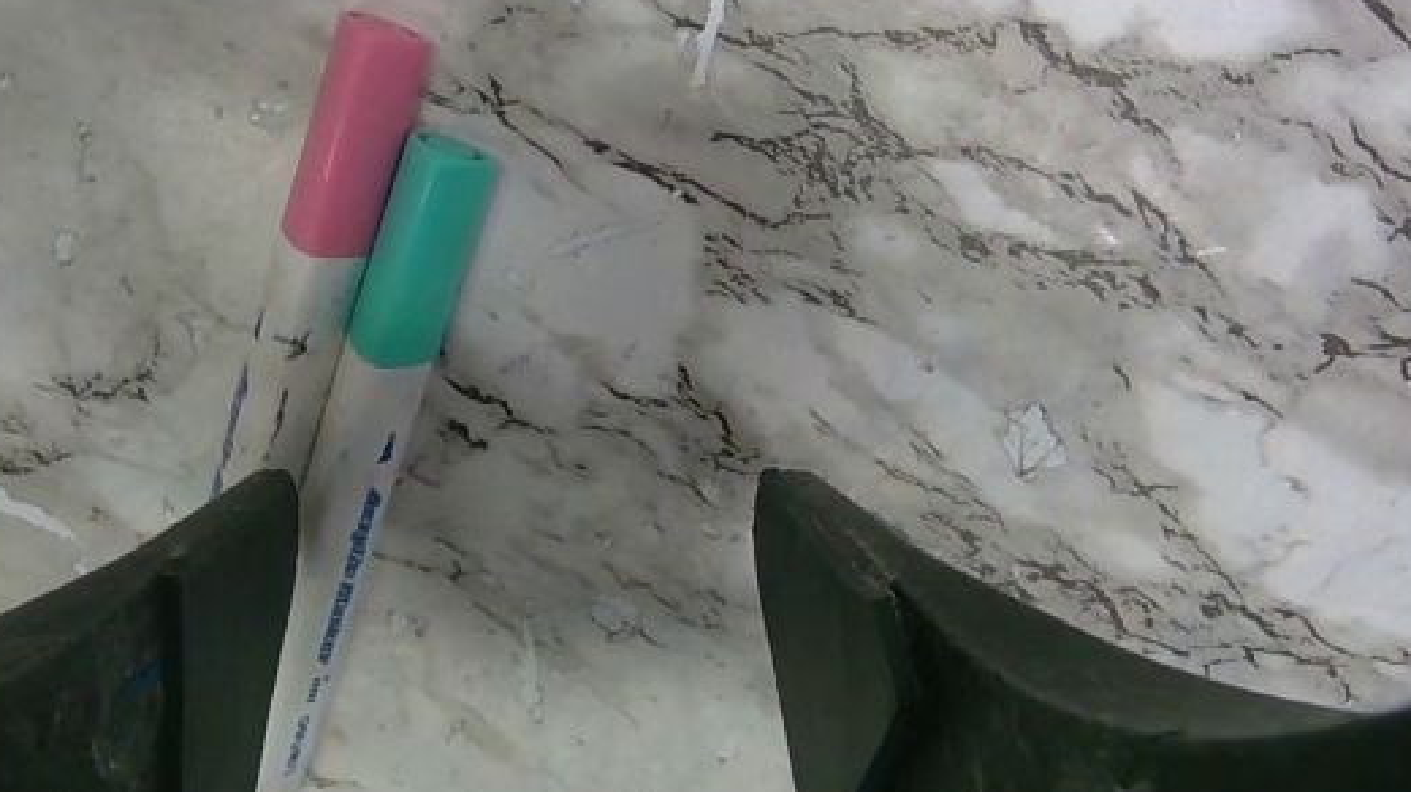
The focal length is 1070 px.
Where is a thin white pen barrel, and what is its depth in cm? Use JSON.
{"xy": [307, 302], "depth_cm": 14.3}
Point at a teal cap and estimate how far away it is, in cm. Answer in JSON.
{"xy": [446, 180], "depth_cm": 13.9}
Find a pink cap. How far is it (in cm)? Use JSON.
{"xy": [381, 63], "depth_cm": 13.4}
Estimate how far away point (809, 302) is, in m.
0.15
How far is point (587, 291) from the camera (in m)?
0.15
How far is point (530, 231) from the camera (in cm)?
14.8
